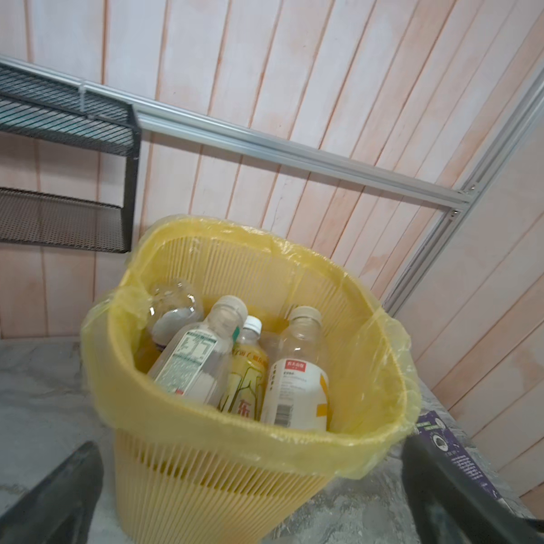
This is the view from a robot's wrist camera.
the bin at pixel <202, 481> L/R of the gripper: left
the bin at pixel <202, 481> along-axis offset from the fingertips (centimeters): 9
